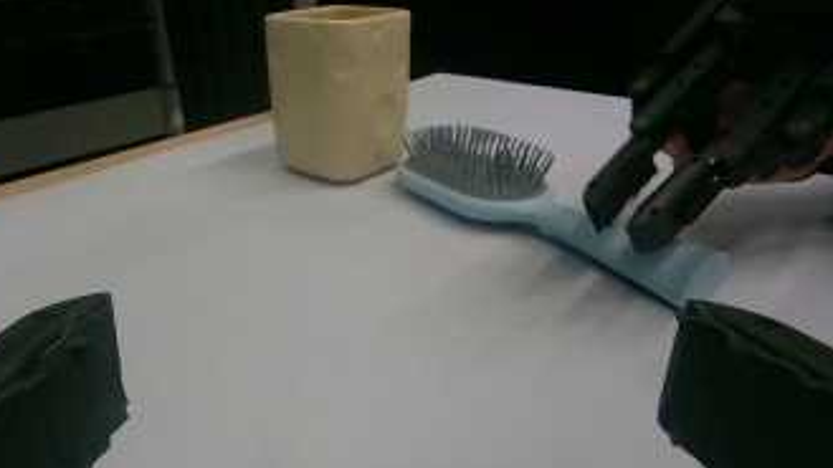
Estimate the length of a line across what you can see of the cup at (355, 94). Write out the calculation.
True span ≈ 9.7 cm
Opposite edges: (272, 94), (406, 94)
Span in pixels = 406 − 272 = 134 px
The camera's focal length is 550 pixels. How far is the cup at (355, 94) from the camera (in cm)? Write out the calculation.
Distance from the camera = focal length × true span ÷ span in pixels = 550 × 9.7 ÷ 134 = 39.8 cm
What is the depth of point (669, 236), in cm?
23.0
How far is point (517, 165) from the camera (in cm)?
34.8
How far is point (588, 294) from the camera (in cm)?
27.5
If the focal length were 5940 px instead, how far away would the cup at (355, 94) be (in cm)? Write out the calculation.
Distance from the camera = focal length × true span ÷ span in pixels = 5940 × 9.7 ÷ 134 = 430.0 cm
